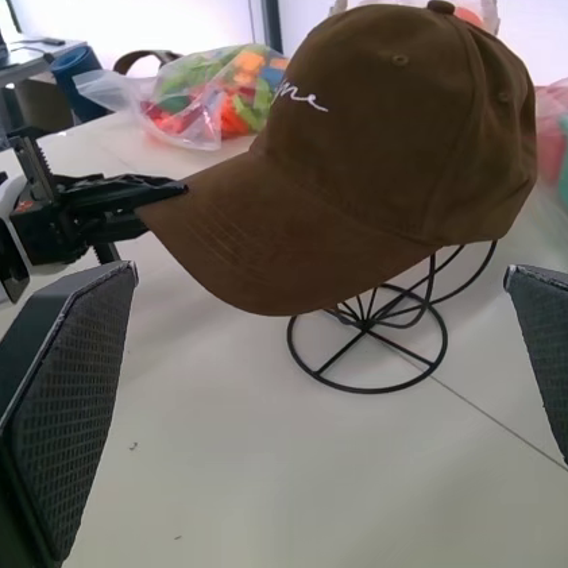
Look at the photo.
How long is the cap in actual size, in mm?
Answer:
202mm
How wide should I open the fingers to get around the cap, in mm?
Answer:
132mm
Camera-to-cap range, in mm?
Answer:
283mm
